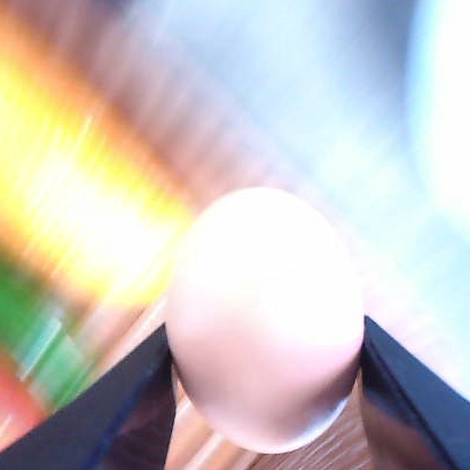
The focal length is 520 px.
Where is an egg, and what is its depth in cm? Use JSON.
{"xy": [267, 315], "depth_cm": 9.5}
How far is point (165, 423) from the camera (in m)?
0.105
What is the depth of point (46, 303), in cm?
22.5
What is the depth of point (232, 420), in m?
0.103
